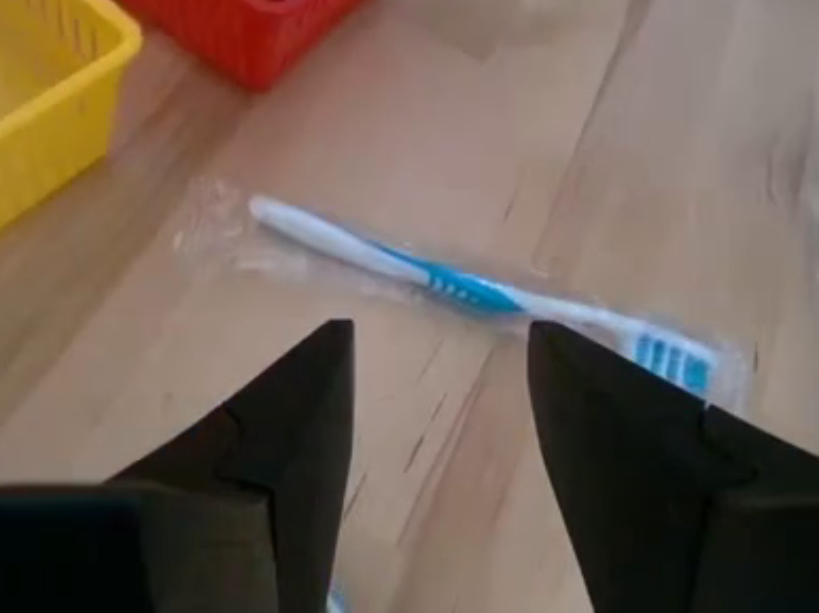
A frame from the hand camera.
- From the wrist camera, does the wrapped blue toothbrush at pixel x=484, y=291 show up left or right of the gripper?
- right
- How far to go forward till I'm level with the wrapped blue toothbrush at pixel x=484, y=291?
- 10.1 centimetres
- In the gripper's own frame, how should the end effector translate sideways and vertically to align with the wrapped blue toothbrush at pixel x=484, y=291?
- right: 2.1 centimetres, then down: 3.4 centimetres
